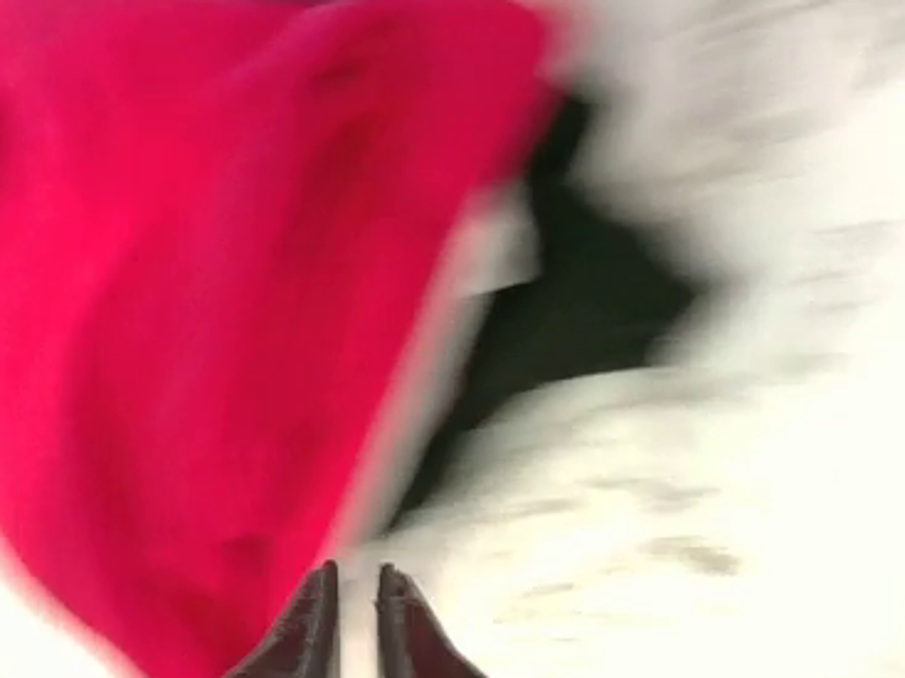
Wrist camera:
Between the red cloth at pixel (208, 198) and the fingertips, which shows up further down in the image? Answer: In the image, the fingertips appear further down.
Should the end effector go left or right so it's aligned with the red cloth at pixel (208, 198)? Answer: I'm going with left.
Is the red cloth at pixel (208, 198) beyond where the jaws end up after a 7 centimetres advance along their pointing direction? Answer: yes
